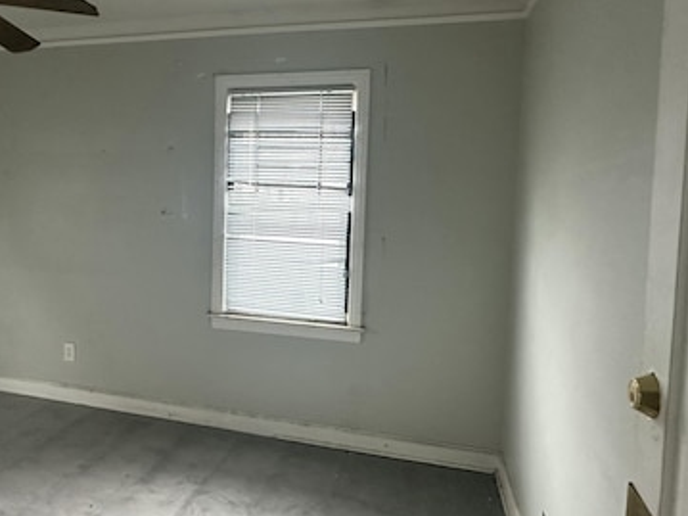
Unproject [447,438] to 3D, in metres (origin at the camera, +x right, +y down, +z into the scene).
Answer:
(0.53, 0.95, 2.96)

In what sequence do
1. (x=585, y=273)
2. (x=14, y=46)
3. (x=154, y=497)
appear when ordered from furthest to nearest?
(x=154, y=497) → (x=14, y=46) → (x=585, y=273)

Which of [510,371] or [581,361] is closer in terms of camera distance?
[581,361]

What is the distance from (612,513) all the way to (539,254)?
104cm

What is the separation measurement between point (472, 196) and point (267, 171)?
1119 mm

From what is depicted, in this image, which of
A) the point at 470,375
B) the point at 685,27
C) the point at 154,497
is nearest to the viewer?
the point at 685,27

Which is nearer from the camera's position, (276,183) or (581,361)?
(581,361)

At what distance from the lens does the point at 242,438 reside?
3068 mm

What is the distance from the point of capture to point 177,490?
2.51 metres

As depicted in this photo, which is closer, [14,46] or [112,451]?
[14,46]

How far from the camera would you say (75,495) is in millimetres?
2392

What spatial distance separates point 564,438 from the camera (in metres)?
1.72

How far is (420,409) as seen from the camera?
2962mm

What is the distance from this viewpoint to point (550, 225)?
1.97 m

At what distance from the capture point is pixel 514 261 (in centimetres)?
273

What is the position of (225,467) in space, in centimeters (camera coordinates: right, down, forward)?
(-63, 107, 275)

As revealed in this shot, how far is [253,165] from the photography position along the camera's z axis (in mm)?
2961

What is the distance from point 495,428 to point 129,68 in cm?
292

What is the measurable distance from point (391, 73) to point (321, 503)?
215 centimetres

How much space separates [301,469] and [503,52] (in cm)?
235

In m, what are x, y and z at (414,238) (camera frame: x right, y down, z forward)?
(0.36, -0.11, 2.87)

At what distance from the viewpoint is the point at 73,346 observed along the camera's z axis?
3317 mm

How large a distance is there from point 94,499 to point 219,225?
151 centimetres
